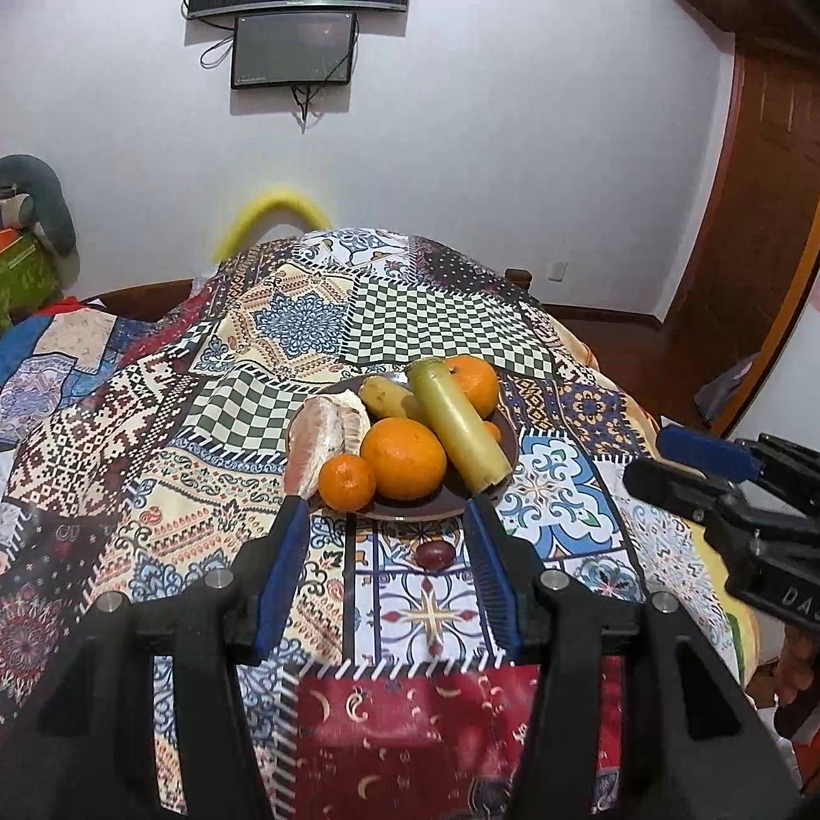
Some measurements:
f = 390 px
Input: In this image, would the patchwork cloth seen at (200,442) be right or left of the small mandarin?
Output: left
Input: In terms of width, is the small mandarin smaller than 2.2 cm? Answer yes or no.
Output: No
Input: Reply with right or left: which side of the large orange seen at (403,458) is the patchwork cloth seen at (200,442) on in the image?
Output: left
